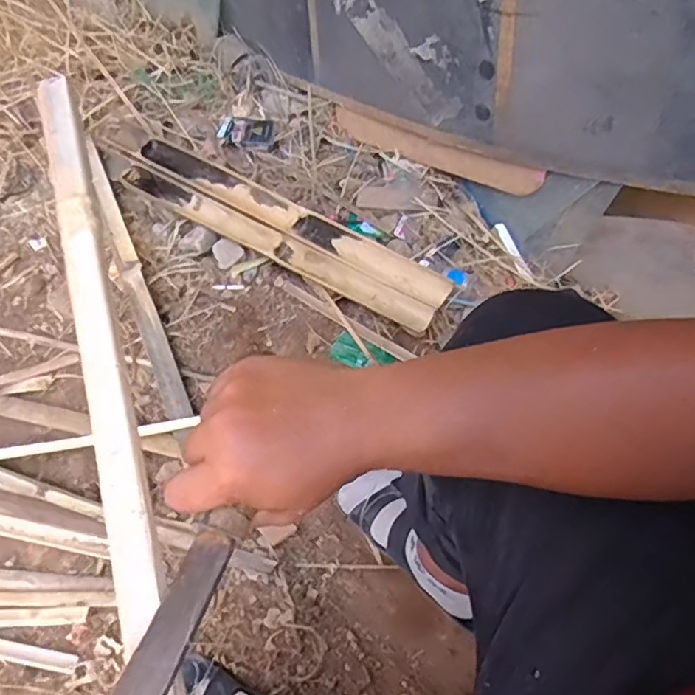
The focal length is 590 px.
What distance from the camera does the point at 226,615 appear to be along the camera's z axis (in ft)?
2.450

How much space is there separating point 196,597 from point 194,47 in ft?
4.354

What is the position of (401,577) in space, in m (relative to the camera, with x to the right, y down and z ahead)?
(0.071, 0.300, 0.770)

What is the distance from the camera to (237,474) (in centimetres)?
31.6

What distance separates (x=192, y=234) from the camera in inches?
42.08

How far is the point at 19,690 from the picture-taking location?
73.5 centimetres

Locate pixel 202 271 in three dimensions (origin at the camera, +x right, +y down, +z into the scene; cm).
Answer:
(-25.7, -13.6, 104.6)

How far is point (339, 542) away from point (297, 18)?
948 mm

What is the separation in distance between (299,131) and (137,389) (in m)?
0.588

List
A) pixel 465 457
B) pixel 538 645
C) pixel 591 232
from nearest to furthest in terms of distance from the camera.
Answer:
pixel 465 457 → pixel 538 645 → pixel 591 232

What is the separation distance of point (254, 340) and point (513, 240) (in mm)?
464

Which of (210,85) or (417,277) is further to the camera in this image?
(210,85)

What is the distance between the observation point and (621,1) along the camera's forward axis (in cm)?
68.7

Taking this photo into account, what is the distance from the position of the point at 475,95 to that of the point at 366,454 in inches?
28.58

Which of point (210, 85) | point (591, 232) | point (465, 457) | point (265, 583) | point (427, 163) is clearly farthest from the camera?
point (210, 85)

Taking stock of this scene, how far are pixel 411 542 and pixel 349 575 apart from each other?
0.132 meters

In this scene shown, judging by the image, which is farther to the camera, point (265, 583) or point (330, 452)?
point (265, 583)

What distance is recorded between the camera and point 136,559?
33.3 centimetres

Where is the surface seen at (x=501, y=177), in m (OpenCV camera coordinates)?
(0.249, -0.275, 0.954)

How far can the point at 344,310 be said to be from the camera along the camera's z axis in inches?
38.29

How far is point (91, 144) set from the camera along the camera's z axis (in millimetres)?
1128

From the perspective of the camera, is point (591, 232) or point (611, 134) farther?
point (591, 232)

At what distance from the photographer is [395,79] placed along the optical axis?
3.227ft
